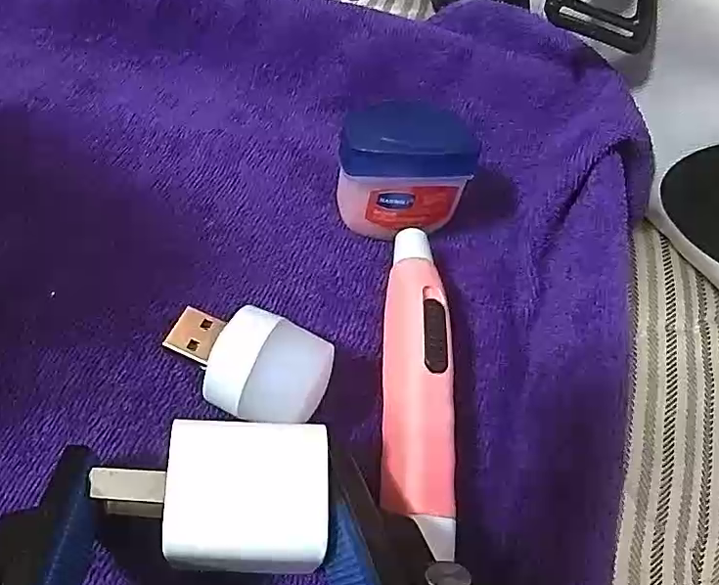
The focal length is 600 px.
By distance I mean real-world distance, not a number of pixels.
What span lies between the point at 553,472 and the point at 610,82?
4.54 inches

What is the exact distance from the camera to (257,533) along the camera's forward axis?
0.306 ft

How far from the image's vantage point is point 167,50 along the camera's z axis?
19.1cm

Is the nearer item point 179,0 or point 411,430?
point 411,430

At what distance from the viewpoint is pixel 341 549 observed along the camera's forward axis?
0.310ft

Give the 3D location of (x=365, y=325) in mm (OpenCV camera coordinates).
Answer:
(2, 8, 151)

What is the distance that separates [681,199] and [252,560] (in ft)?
0.534

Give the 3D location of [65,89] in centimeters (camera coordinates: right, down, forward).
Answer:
(-10.0, -7.3, 18.5)

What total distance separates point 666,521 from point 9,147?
0.745 feet

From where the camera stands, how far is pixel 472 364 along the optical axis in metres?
0.149

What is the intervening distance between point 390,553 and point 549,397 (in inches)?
2.48

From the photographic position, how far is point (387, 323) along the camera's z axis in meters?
0.139

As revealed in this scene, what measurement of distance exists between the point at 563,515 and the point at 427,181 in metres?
0.085

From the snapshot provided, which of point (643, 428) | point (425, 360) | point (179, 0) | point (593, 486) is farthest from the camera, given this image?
point (179, 0)

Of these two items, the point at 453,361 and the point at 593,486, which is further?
the point at 453,361

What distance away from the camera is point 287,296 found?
151 mm

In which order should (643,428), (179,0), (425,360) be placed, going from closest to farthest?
(425,360) < (643,428) < (179,0)

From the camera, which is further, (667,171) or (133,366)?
(667,171)

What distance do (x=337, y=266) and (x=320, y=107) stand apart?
0.061 m

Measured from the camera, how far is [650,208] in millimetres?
188

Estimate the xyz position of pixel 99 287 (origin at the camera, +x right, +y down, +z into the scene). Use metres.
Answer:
(-0.066, -0.002, 0.143)

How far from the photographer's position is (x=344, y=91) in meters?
0.187

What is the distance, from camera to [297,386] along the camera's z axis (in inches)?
4.61
